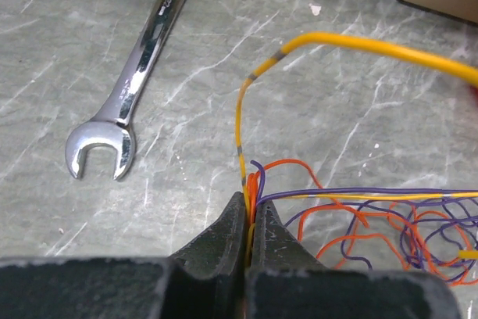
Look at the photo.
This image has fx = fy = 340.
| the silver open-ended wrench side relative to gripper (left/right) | Left. |
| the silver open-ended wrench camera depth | 25.0 cm. |
